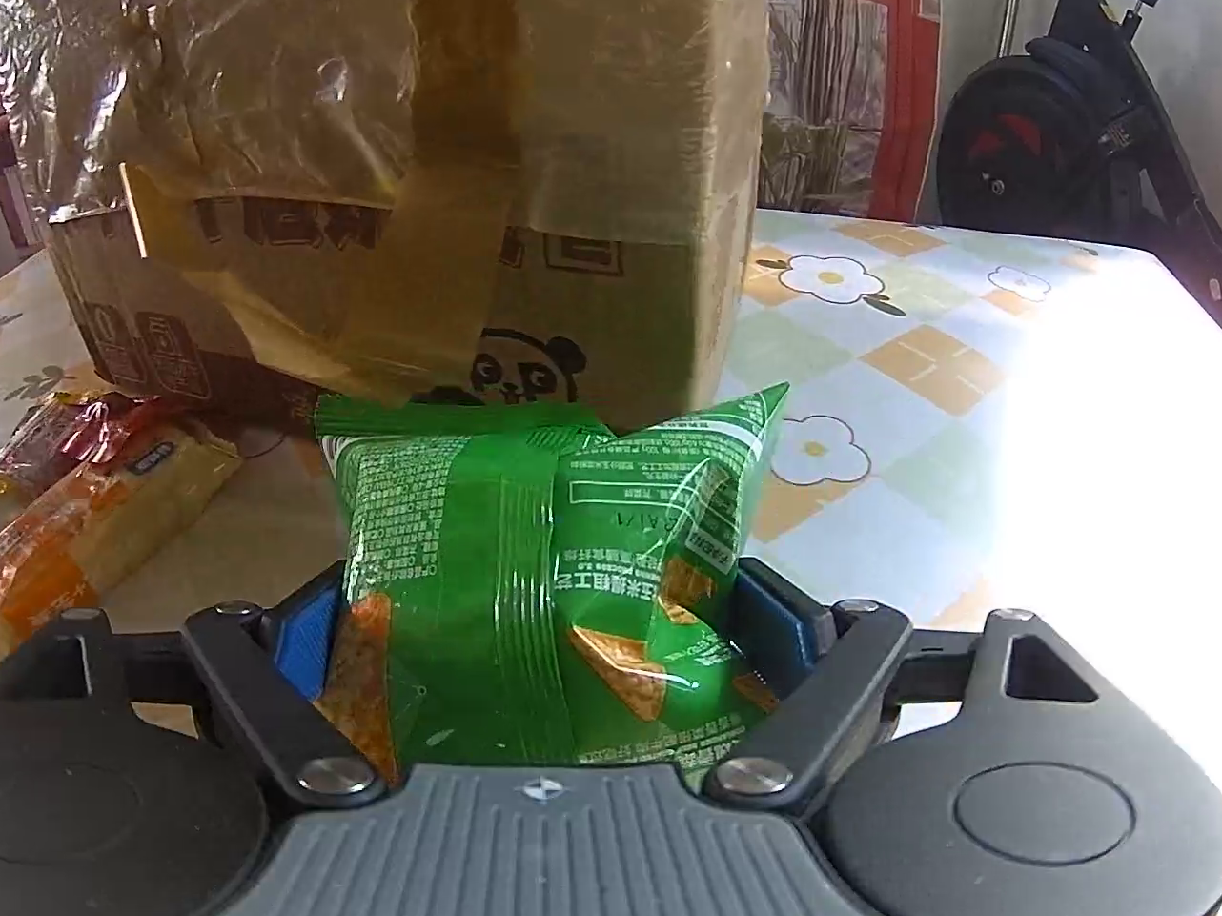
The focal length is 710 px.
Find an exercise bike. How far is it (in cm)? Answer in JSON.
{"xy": [1062, 132], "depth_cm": 82.6}
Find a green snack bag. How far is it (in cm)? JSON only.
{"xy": [539, 511], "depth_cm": 11.3}
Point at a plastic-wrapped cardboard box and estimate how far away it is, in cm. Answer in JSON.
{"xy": [398, 132], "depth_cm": 16.9}
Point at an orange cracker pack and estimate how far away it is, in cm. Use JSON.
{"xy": [93, 530], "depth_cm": 19.7}
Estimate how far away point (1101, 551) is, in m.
0.187
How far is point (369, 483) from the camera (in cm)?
12.4
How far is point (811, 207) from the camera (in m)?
0.917
